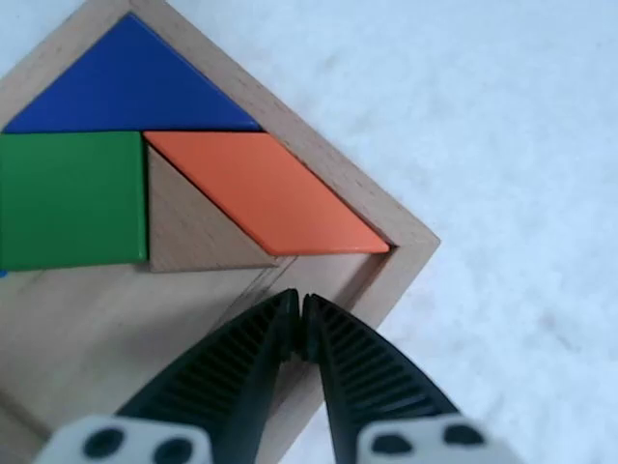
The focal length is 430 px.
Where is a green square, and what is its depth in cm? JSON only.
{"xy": [67, 198], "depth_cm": 10.9}
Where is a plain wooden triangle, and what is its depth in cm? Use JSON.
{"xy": [187, 237], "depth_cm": 11.5}
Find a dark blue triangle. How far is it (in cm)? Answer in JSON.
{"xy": [126, 81], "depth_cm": 11.5}
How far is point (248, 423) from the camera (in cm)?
8.8
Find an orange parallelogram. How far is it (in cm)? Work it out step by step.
Location: (266, 194)
Endpoints: (237, 222), (296, 160)
Apparent span = √((296 − 237)² + (222 − 160)²) = 86 px
Actual span ≈ 2.4 cm
Distance = focal length × actual span / apparent span = 430 × 2.4 / 86 = 12.0 cm
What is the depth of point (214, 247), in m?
0.116
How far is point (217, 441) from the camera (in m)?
0.074
